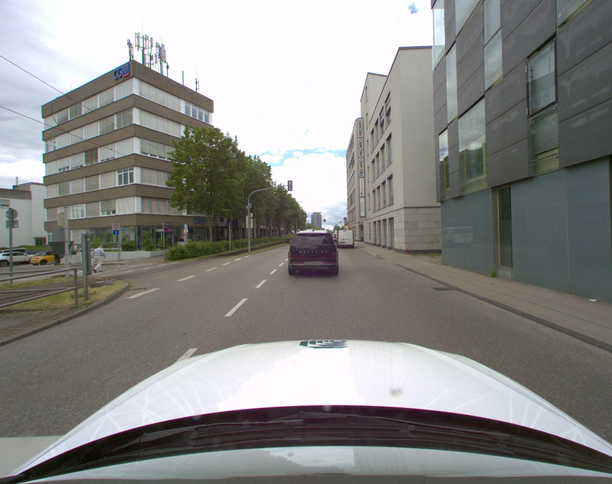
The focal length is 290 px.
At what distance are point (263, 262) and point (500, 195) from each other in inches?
478

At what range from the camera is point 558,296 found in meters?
6.25

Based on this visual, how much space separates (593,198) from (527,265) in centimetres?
259

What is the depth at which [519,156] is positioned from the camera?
775 cm

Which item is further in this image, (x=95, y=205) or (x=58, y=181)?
(x=58, y=181)

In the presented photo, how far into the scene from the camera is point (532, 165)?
7388mm

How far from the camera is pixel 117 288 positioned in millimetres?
8862

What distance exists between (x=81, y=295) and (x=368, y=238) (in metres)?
33.1

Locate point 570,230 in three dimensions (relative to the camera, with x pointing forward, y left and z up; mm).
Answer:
(6358, -6143, 274)

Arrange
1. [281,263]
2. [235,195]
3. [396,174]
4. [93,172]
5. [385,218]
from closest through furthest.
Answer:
[281,263] < [396,174] < [385,218] < [235,195] < [93,172]

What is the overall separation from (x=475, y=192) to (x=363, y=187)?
28.9 meters

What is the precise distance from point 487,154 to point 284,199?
195 ft

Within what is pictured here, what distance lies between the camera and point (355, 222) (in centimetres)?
5351

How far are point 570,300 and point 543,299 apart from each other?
509 millimetres

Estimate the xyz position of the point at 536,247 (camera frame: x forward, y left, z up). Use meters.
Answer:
(7.51, -6.28, -0.14)

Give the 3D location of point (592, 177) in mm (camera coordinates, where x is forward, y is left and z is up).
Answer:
(5804, -6135, 1359)

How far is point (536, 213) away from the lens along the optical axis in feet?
24.5

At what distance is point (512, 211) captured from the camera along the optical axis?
849 cm

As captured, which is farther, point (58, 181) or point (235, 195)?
point (58, 181)

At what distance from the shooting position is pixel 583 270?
6108 mm

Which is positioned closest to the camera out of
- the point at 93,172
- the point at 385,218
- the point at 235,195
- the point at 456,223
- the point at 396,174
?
the point at 456,223

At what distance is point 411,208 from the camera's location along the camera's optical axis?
19926mm

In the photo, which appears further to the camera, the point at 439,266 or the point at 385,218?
the point at 385,218
